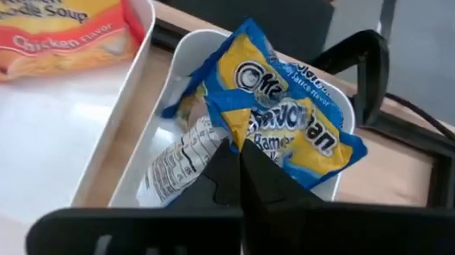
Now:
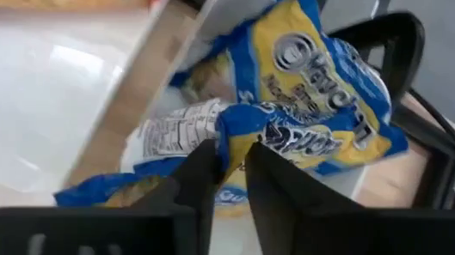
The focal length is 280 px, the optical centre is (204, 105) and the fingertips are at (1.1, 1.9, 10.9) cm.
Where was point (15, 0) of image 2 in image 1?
[33, 69]
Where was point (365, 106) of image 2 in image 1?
[323, 117]
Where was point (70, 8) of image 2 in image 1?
[75, 69]
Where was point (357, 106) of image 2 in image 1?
[314, 117]
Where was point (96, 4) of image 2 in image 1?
[95, 63]
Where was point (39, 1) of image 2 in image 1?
[52, 67]
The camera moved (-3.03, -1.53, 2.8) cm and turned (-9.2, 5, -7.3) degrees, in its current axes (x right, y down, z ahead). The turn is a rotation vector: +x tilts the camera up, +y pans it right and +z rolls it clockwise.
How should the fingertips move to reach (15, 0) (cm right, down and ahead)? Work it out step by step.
Same point in image 1: (33, 69)
Lens distortion: small
Without the rotation = (33, 69) rotated by (9.2, -5, 7.3) degrees = (-1, -8)
Shift in x = -1 − 15 = -16 px
Pixels from centre = -1 − 204 = -205 px
Depth = (focal length × move right − pixels from centre × move ahead) ÷ shift = (280 × (-3.03) − (-205) × 2.8) ÷ (-16) = (-848.4 − (-574)) ÷ (-16) = -274.4 ÷ (-16) = 17.1 cm
Right of the camera ≈ -11.7 cm
Down from the camera ≈ -6.5 cm
From the fingertips = (right, down, depth) − fingertips = (-11.7, -6.5, 17.1) − (1.1, 1.9, 10.9) = (-12.8, -8.4, 6.2) cm
Between the fingers? no
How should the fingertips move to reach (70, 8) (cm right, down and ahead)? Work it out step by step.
Same point in image 1: (75, 69)
Lens distortion: small
Without the rotation = (75, 69) rotated by (9.2, -5, 7.3) degrees = (47, 0)
Shift in x = 47 − 70 = -23 px
Pixels from centre = 47 − 204 = -157 px
Depth = (focal length × move right − pixels from centre × move ahead) ÷ shift = (280 × (-3.03) − (-157) × 2.8) ÷ (-23) = (-848.4 − (-439.6)) ÷ (-23) = -408.8 ÷ (-23) = 17.8 cm
Right of the camera = (x − centre x) × depth ÷ focal length = (70 − 204) × 17.8 ÷ 280 = -8.5 cm
Down from the camera = (y − centre y) × depth ÷ focal length = (8 − 105) × 17.8 ÷ 280 = -6.2 cm
From the fingertips = (right, down, depth) − fingertips = (-8.5, -6.2, 17.8) − (1.1, 1.9, 10.9) = (-9.6, -8.1, 6.9) cm
Between the fingers? no
